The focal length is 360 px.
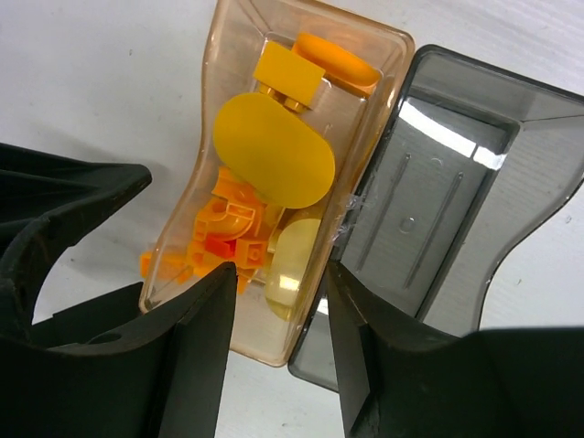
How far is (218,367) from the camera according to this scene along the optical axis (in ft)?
0.382

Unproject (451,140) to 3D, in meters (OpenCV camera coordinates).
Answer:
(0.090, -0.044, 0.203)

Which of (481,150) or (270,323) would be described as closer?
(481,150)

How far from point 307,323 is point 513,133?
0.152m

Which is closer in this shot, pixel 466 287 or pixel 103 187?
pixel 103 187

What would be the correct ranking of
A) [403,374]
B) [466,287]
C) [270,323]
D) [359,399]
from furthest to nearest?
1. [270,323]
2. [466,287]
3. [359,399]
4. [403,374]

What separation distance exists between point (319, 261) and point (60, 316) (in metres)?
0.154

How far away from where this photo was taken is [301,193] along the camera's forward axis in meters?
0.173

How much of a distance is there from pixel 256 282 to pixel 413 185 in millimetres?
116

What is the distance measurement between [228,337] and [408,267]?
0.432 feet

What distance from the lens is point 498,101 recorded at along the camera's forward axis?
0.170 meters

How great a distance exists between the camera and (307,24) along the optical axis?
16.0 centimetres

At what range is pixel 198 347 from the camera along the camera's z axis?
94 millimetres

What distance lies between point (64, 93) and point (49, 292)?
14.3cm

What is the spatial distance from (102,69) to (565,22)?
25.9cm

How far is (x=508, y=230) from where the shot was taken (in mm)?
173

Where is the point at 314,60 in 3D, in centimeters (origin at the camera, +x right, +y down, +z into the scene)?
(1.1, -7.6, 17.4)

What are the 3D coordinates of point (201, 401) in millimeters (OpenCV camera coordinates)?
(-24, 49, 96)

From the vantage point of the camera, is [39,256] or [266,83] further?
[266,83]

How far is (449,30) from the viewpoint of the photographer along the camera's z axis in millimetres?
190

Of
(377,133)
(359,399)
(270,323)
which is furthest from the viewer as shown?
(270,323)

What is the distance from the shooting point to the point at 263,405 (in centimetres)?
26.3

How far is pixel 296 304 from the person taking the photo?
19.6 cm
